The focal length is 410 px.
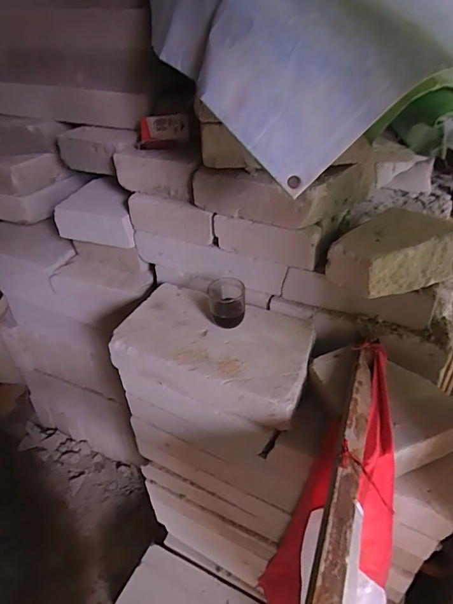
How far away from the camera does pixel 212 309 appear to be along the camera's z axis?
0.73 metres

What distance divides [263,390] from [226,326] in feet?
0.50

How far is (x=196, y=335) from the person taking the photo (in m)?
0.73

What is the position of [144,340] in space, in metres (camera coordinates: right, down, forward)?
(-0.146, 0.068, 0.726)

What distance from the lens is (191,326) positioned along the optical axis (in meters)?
0.75

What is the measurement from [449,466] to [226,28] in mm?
660

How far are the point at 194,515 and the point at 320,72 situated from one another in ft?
3.06

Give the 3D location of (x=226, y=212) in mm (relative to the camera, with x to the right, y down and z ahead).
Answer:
(-1, -157, 721)

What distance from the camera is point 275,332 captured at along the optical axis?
731 mm

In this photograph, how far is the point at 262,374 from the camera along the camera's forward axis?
65.8 cm

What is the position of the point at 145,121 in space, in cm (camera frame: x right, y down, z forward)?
(-16.1, -35.9, 81.6)

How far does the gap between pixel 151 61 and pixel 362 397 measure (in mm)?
676

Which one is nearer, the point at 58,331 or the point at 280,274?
the point at 280,274

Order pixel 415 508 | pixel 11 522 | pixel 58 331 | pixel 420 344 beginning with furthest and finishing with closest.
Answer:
pixel 11 522 > pixel 58 331 > pixel 420 344 > pixel 415 508

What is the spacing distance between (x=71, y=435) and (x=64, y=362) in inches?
17.12

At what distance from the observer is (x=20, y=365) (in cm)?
143.1

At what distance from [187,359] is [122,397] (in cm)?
68.6

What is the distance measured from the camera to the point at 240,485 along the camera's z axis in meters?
0.81

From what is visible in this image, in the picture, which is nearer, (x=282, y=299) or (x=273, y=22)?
(x=273, y=22)

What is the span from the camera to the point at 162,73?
74.3cm

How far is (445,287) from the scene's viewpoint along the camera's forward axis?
2.474 ft

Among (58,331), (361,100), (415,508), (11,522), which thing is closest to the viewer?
(361,100)

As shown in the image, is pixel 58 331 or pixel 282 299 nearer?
pixel 282 299
